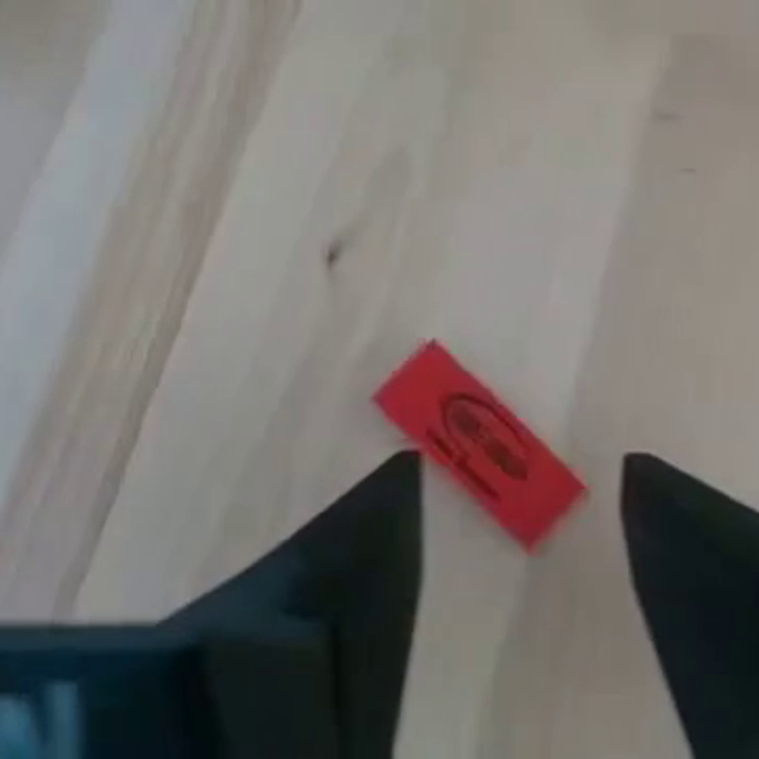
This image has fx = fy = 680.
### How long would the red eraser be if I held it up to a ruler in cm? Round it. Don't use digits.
Five centimetres.

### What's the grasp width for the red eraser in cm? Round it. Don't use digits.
Two centimetres.

